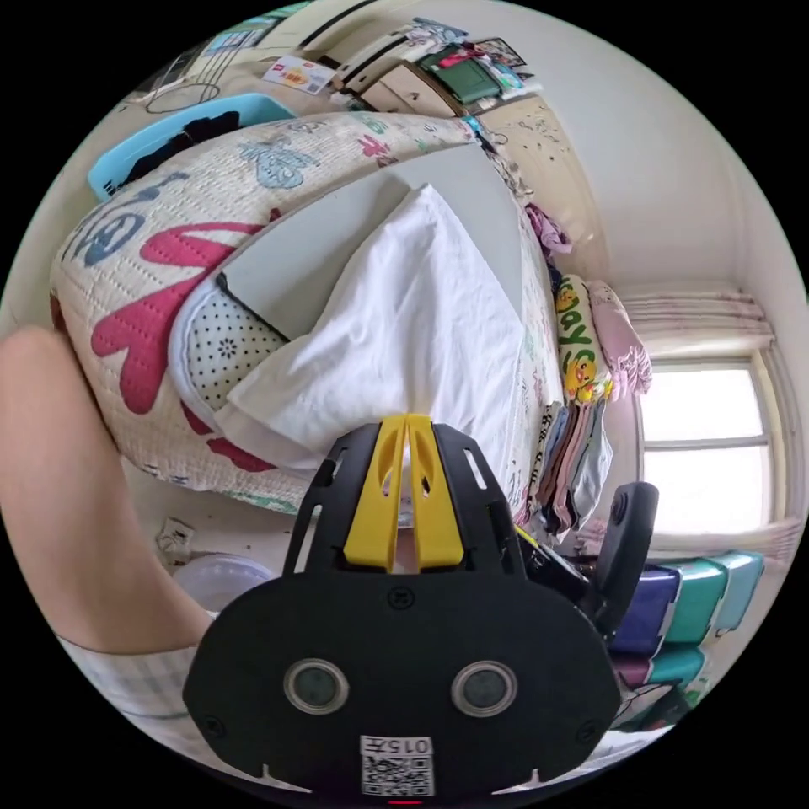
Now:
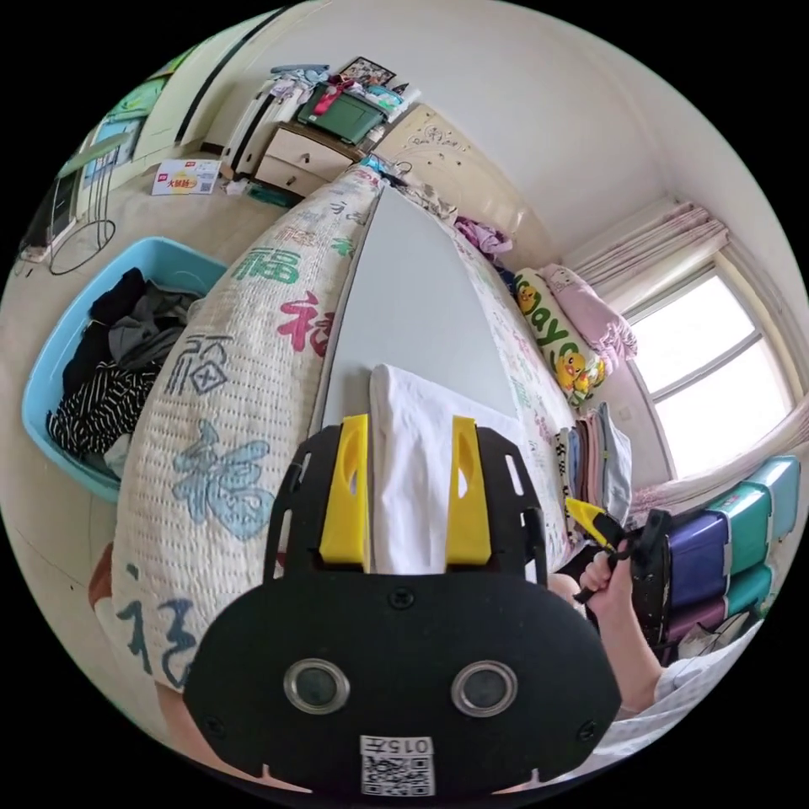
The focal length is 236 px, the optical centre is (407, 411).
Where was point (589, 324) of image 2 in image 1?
[613, 342]
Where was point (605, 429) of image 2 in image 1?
[596, 420]
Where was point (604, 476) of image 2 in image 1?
[581, 460]
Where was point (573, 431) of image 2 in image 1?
[565, 408]
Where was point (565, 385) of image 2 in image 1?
[568, 389]
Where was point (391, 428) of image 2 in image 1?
[414, 204]
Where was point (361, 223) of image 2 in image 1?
[442, 146]
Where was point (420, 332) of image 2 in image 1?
[461, 212]
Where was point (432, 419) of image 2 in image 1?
[448, 232]
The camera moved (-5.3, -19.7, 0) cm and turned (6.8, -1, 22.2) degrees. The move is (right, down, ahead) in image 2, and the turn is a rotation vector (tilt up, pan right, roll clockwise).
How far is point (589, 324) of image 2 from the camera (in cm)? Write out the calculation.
In image 1: (613, 342)
Lens distortion: too large to triangulate
Estimated depth ≈ 102.0 cm
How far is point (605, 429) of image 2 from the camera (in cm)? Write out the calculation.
In image 1: (596, 420)
Lens distortion: too large to triangulate
Estimated depth ≈ 62.9 cm
